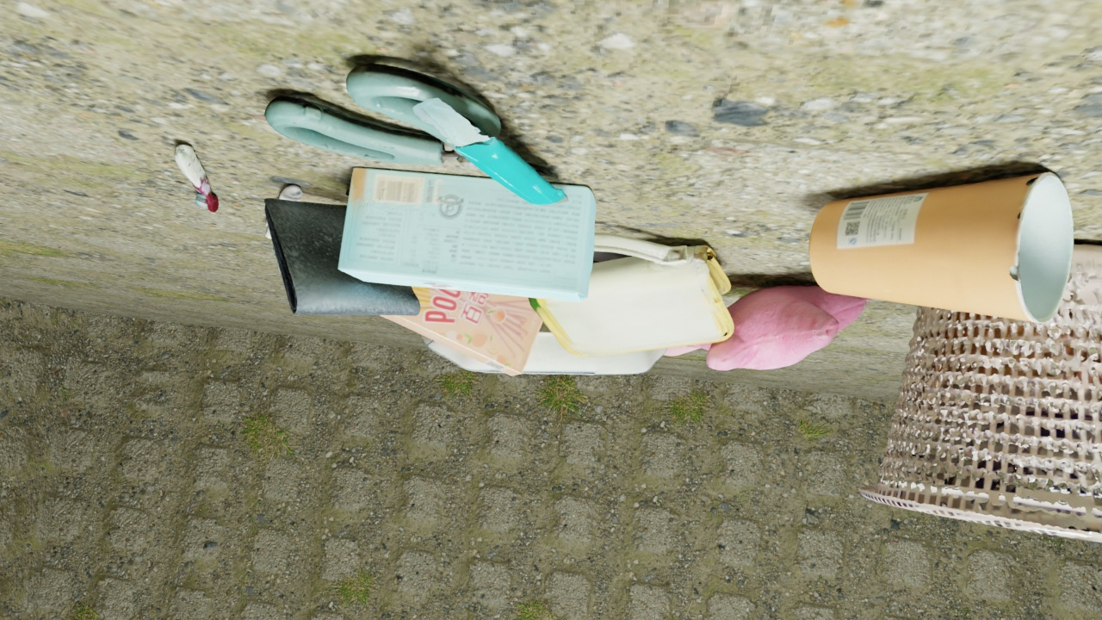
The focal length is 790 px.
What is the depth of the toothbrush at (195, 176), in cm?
62.0
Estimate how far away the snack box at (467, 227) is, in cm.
55.9
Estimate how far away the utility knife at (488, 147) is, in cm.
42.6
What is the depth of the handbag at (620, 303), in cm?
68.8
